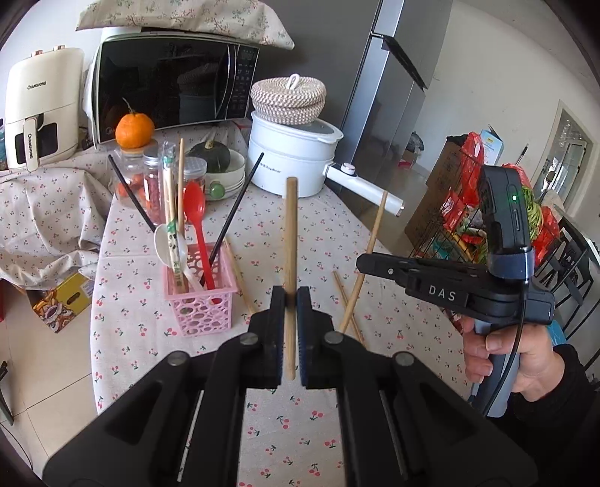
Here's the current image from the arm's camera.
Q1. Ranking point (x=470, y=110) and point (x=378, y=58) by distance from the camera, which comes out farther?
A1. point (x=470, y=110)

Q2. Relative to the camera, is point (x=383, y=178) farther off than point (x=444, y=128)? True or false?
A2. false

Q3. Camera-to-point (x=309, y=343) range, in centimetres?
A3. 7.4 centimetres

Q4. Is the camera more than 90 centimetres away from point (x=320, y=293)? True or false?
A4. false

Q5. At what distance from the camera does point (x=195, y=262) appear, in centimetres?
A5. 27.3 centimetres

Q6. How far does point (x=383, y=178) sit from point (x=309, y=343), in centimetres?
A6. 126.5 centimetres

